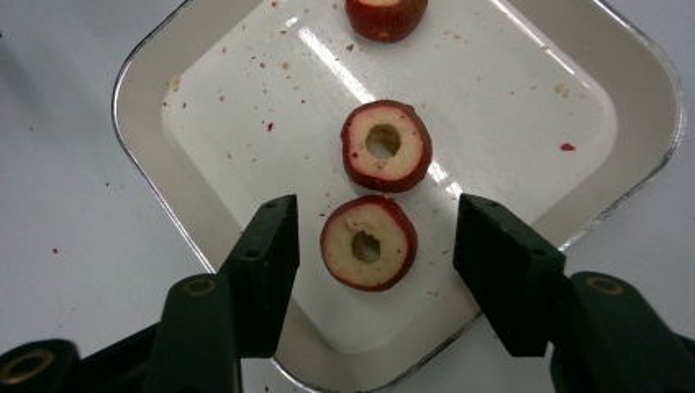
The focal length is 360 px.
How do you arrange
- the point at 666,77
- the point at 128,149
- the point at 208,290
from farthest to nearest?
the point at 128,149 → the point at 666,77 → the point at 208,290

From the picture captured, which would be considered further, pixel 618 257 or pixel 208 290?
pixel 618 257

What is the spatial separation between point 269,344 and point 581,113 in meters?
0.122

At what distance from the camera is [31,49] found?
166 millimetres

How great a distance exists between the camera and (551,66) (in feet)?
0.407

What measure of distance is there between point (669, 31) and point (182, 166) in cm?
18.3

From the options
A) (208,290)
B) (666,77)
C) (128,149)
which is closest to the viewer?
(208,290)

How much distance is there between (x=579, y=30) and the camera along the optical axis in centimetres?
11.5

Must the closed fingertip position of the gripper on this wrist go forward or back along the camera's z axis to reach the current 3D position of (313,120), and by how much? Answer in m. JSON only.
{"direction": "forward", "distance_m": 0.024}

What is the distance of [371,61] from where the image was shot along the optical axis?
13.5cm

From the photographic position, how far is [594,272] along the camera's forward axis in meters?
0.066

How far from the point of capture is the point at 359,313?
0.412 feet

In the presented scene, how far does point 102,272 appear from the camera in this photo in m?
0.147

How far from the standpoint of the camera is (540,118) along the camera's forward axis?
4.83 inches

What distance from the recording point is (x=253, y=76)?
143 millimetres

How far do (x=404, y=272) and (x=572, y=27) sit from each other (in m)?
0.098

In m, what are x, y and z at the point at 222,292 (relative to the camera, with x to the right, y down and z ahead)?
(-0.022, 0.017, 0.063)

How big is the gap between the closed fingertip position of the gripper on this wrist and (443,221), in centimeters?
2.8

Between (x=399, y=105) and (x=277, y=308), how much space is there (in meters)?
0.070

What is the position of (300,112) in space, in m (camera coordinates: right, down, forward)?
(-0.018, -0.032, 0.137)

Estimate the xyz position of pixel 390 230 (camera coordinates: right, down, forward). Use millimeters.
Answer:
(13, 10, 107)

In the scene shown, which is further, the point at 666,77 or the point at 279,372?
the point at 279,372

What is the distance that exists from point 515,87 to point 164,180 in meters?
0.132

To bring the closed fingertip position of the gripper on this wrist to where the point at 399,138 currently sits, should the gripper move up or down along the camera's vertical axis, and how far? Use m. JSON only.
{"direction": "up", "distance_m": 0.025}

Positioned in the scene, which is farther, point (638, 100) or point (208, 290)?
point (638, 100)

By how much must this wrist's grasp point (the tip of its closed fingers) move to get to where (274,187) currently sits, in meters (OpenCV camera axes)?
(-0.036, -0.010, 0.024)

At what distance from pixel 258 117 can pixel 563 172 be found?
11.2 cm
